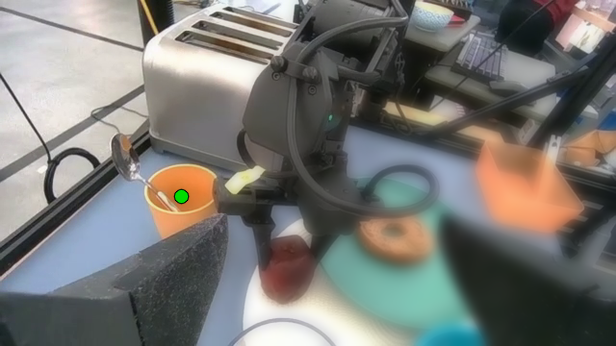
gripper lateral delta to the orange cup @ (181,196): left 6.8 in
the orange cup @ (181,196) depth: 15.2 in
